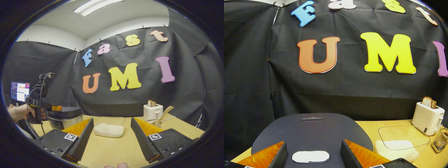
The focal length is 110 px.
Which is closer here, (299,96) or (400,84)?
(400,84)

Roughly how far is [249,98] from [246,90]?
0.259 ft

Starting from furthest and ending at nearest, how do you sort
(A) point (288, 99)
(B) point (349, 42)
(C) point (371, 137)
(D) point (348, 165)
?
1. (A) point (288, 99)
2. (B) point (349, 42)
3. (C) point (371, 137)
4. (D) point (348, 165)

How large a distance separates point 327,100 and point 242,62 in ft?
2.356

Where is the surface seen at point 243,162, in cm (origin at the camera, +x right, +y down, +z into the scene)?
(-8.7, 8.4, 4.6)

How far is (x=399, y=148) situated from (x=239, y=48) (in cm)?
118.6

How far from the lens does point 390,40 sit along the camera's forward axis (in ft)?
1.787

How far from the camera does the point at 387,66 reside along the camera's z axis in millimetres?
569

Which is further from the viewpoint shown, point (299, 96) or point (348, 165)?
point (299, 96)

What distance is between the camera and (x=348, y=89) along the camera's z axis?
62.5 cm

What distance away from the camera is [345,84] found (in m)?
0.629

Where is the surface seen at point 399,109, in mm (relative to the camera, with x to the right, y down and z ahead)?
(409, 157, 580)

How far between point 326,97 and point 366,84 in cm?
25.7

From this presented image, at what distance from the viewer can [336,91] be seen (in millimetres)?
635

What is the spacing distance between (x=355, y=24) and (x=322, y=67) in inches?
16.04

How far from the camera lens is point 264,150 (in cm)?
8.7

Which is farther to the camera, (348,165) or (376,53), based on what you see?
(376,53)

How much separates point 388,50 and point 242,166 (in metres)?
0.715

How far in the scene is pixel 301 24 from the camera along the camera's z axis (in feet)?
2.445

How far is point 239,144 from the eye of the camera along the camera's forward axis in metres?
0.465

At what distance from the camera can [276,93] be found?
2.463 feet

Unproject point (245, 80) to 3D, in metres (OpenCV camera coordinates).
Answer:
(-0.662, -0.062, 0.602)

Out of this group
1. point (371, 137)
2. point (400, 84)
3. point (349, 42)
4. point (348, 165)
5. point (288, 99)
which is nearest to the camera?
point (348, 165)
